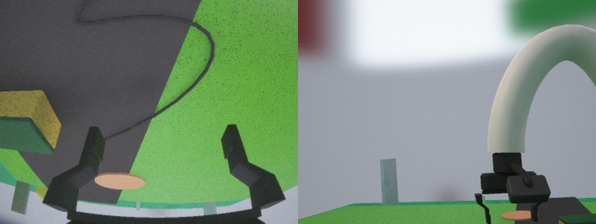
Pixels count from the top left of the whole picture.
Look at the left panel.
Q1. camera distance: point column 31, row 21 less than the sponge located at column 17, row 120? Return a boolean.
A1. True

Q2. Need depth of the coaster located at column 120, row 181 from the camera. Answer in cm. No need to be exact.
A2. 36 cm.

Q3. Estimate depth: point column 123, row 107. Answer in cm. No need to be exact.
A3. 19 cm.

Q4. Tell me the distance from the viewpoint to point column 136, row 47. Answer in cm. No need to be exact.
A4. 14 cm.

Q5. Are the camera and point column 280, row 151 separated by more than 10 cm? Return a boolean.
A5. True

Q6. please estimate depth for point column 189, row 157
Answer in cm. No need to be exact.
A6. 29 cm.

